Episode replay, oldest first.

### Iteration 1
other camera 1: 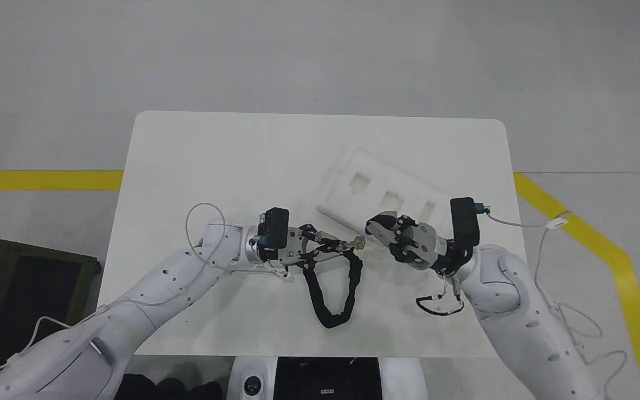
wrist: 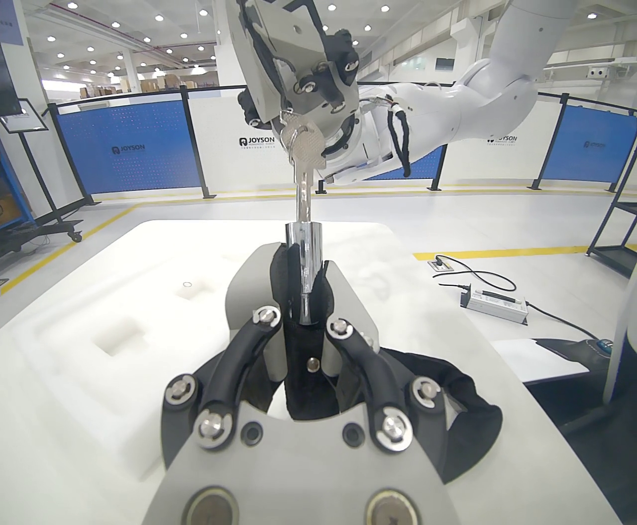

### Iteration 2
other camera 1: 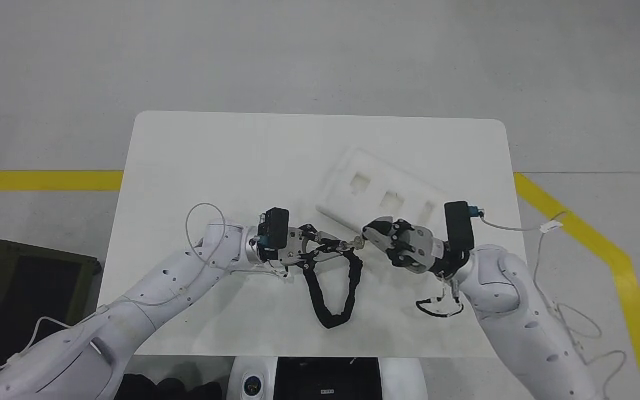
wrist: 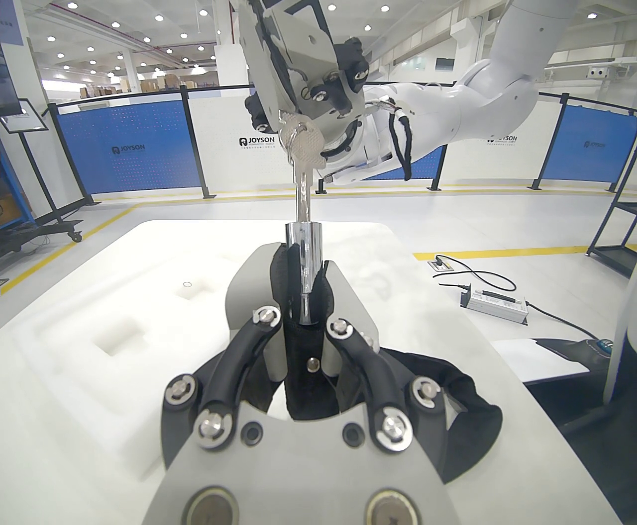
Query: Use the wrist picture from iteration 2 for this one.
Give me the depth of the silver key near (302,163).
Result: 11.1cm
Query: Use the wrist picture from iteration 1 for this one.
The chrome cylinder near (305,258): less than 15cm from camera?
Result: Yes
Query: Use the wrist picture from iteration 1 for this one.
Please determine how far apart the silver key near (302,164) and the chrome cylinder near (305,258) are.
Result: 4.4cm
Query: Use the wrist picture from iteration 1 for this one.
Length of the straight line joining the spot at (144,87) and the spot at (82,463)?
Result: 527.9cm
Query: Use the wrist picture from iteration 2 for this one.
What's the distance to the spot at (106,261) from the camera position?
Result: 40.4cm
